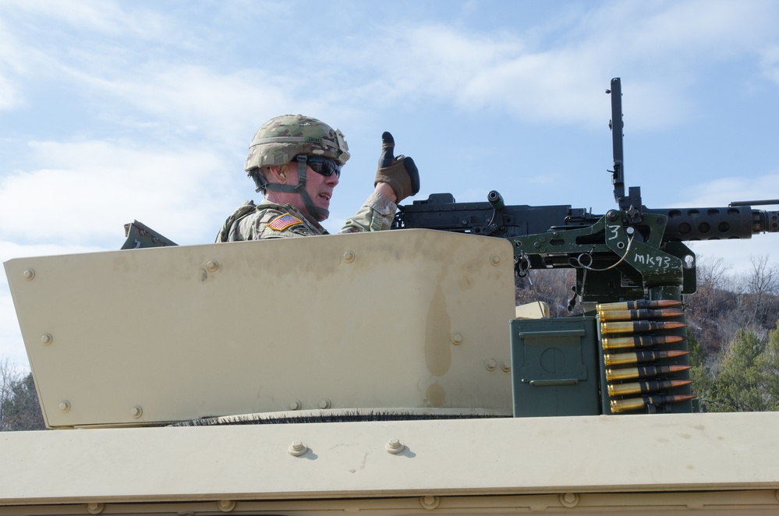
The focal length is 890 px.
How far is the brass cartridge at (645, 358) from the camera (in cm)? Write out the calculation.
Edge pixels: (604, 360), (688, 352)
Physical size ≈ 29.8 cm
Size in pixels = √((688 − 604)² + (360 − 352)²) = 84 px
Distance from the camera = focal length × physical size ÷ size in pixels = 890 × 29.8 ÷ 84 = 315.7 cm
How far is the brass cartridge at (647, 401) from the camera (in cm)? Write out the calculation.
Edge pixels: (609, 407), (695, 396)
Physical size ≈ 29.7 cm
Size in pixels = √((695 − 609)² + (407 − 396)²) = 87 px
Distance from the camera = focal length × physical size ÷ size in pixels = 890 × 29.7 ÷ 87 = 303.8 cm
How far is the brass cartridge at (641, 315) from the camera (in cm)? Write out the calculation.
Edge pixels: (599, 316), (683, 312)
Physical size ≈ 30.2 cm
Size in pixels = √((683 − 599)² + (316 − 312)²) = 84 px
Distance from the camera = focal length × physical size ÷ size in pixels = 890 × 30.2 ÷ 84 = 320.0 cm
